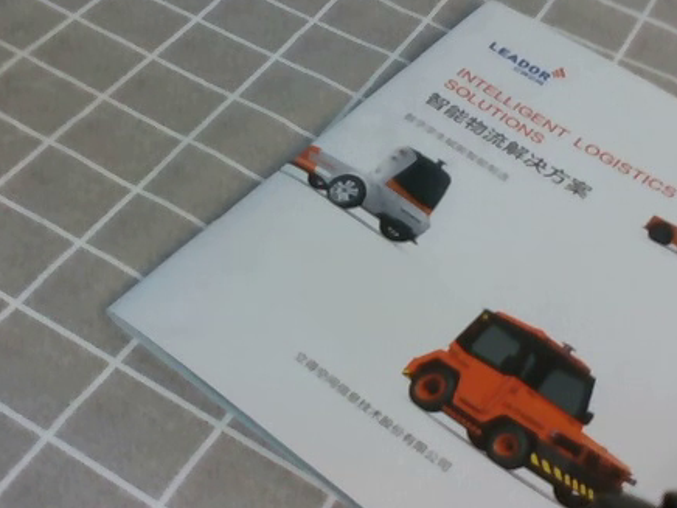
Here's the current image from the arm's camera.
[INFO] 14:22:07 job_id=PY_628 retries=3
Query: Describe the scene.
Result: A white printed booklet lies at an angle on a grey surface with a grid of white lines. Its cover has the LEADOR logo, the title "Intelligent Logistics Solutions", Chinese text, and pictures of orange and white vehicles. A dark, blurry shape shows at the bottom right corner.
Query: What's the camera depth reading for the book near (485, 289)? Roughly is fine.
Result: approx. 0.41 m
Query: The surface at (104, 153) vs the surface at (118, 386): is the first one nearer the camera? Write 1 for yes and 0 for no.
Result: 0
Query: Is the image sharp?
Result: It's somewhat soft, with the smaller text blurry but the large text readable.
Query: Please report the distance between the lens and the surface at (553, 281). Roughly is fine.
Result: approx. 0.42 m
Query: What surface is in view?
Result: Grey tiles with white lines
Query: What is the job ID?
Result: PY_628
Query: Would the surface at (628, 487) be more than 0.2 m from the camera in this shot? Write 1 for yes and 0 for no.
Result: 1
